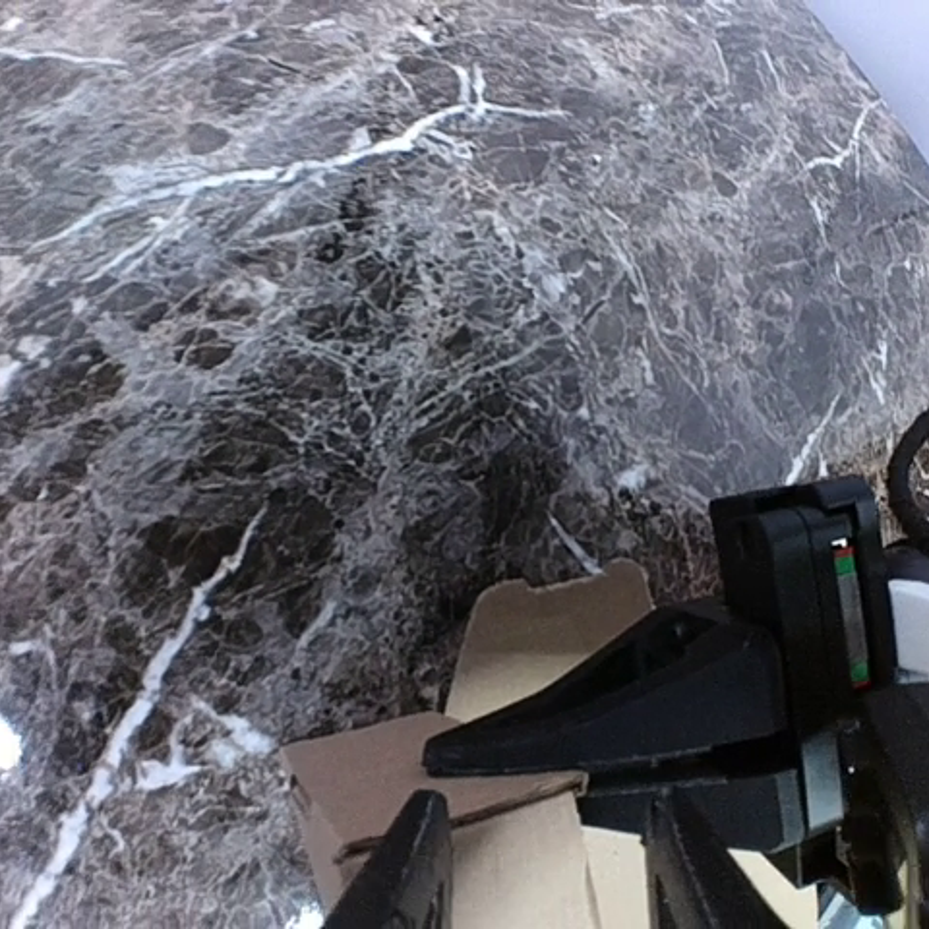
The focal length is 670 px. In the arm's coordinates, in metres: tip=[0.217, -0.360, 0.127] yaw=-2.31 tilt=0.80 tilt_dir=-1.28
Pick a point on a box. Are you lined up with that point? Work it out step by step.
Box: at (529, 866)
Where the gripper would land, going straight down: (484, 783)
Gap right in the image ≈ 0.005 m
Gap up in the image ≈ -0.016 m
Image right, in the arm's axes = (cos(yaw), sin(yaw)) = (cos(-2.31), sin(-2.31)) = (-0.674, -0.739)
Image up, in the arm's axes = (-sin(yaw), cos(yaw)) = (0.739, -0.674)
Move = gap right * image right + gap up * image up = 0.005 * (-0.674, -0.739) + (-0.016) * (0.739, -0.674) = (-0.015, 0.007) m
Goal = tip + move = (0.217, -0.360) + (-0.015, 0.007) = (0.202, -0.353) m
Distance to move = sqrt((-0.015)^2 + 0.007^2) = 0.017 m
Lined up (within 0.02 m)? 0.017 < 0.02, so yes
